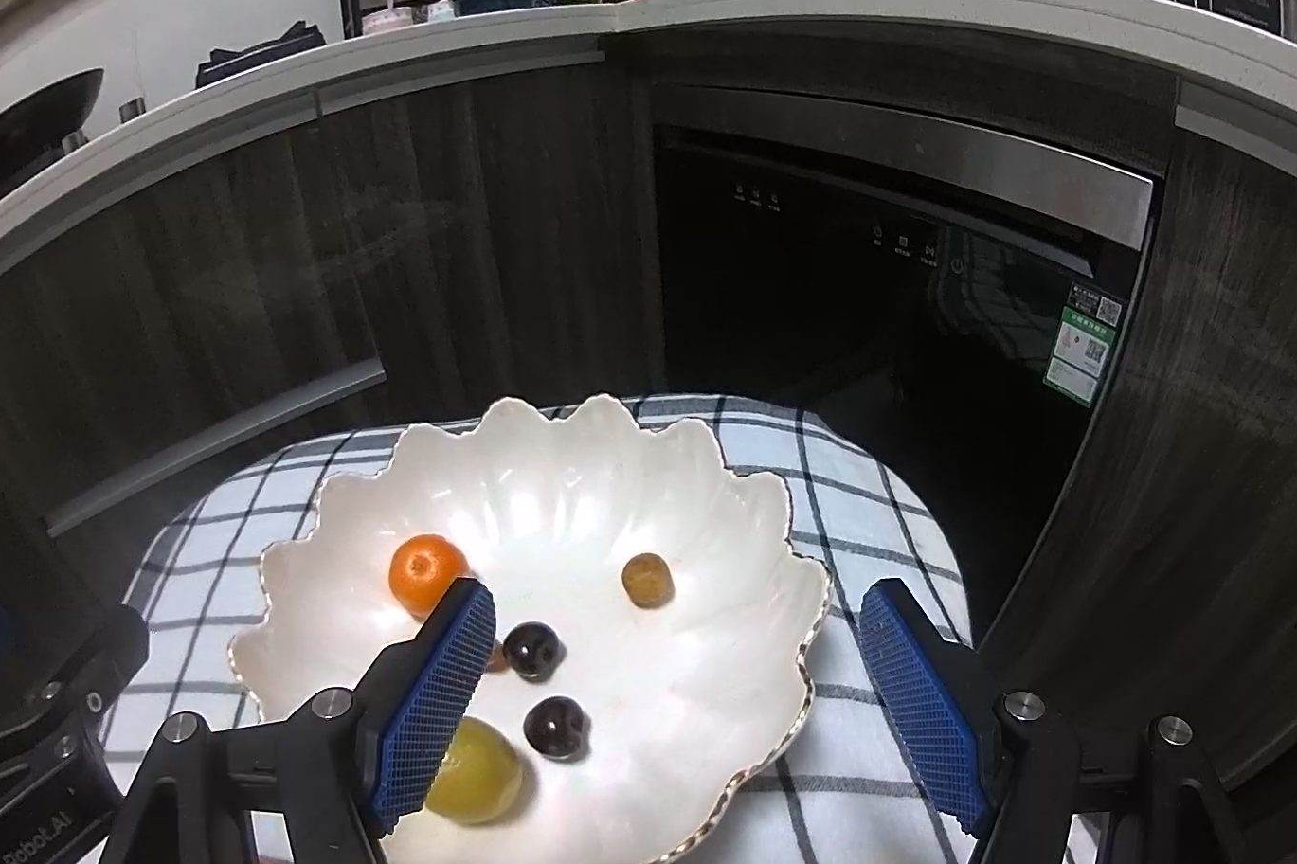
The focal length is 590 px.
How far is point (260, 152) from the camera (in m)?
0.461
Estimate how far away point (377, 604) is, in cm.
29.4
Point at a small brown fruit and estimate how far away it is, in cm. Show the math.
Location: (649, 578)
Edge pixels: (635, 555), (660, 607)
Size in the image = sqrt((660 - 635)^2 + (607 - 555)^2) = 58 px
Actual size ≈ 3.1 cm
Depth = focal length * actual size / size in the image = 590 * 3.1 / 58 = 31.5 cm
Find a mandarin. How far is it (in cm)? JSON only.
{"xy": [426, 572], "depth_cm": 28.2}
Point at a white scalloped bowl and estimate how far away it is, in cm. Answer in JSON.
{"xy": [715, 528], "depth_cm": 30.6}
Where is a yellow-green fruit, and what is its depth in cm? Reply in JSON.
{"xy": [485, 775], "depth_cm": 19.0}
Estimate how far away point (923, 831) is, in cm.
18.9
